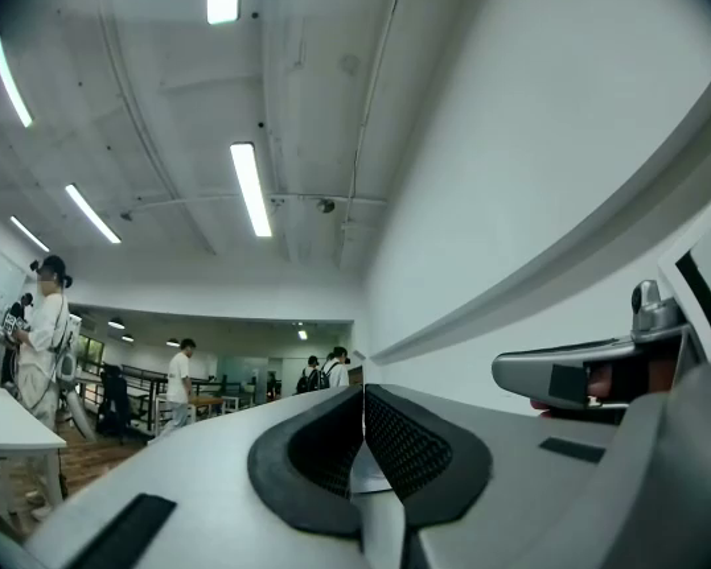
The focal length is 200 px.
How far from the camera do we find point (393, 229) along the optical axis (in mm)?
2020

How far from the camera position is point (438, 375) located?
4.526ft

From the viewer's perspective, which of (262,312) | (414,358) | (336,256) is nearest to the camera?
(414,358)

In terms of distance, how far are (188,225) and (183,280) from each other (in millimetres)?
1074

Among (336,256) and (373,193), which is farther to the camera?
(336,256)

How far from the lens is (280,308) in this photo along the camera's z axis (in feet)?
10.177

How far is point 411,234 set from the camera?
5.241ft

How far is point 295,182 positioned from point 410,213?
4.530ft

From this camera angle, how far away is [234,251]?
11.062 feet

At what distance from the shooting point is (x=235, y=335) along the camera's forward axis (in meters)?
4.246

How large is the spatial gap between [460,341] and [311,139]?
2.226m

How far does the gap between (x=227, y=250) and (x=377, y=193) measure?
2.852m

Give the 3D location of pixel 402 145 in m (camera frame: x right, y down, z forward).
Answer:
(0.441, -1.336, 1.667)

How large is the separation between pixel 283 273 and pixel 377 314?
183.6 centimetres

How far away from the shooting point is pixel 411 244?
1.591 meters

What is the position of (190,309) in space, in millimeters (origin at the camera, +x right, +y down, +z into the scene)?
(-2745, 412, 2803)

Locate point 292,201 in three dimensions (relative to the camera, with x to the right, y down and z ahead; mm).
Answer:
(-774, -1024, 2307)

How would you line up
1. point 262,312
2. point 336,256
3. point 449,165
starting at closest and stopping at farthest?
point 449,165 < point 262,312 < point 336,256

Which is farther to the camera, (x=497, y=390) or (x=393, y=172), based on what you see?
(x=393, y=172)

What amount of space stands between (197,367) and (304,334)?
2698 mm

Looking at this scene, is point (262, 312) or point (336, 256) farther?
point (336, 256)

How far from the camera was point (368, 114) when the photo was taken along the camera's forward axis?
1300mm

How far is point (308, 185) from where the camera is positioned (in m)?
2.236
